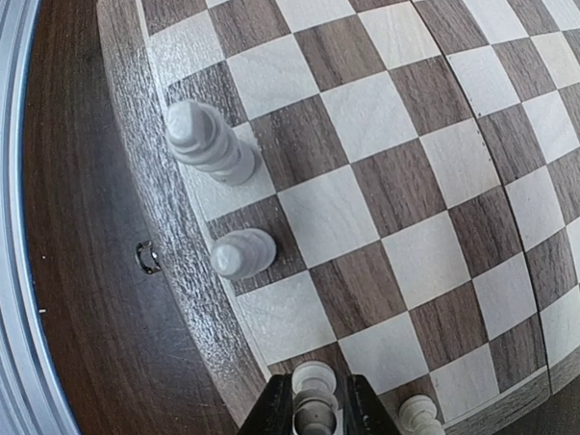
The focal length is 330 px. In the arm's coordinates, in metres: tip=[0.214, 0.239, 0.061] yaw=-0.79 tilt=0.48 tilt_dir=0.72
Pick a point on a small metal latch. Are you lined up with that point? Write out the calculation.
Small metal latch: at (144, 246)
Going straight down, the gripper lands at: (318, 390)
Error right in the image ≈ -0.079 m
Error up in the image ≈ 0.045 m
Image right, in the arm's axes = (cos(yaw), sin(yaw)) = (cos(-0.79), sin(-0.79)) = (0.704, -0.710)
Image up, in the arm's axes = (-sin(yaw), cos(yaw)) = (0.710, 0.704)
Move = error right × image right + error up × image up = -0.079 × (0.704, -0.710) + 0.045 × (0.710, 0.704) = (-0.024, 0.088) m
Target = tip + move = (0.214, 0.239) + (-0.024, 0.088) = (0.190, 0.327) m
Distance to move = √((-0.024)² + 0.088²) = 0.091 m
Lined up (within 0.02 m)? 0.091 ≥ 0.02, so no
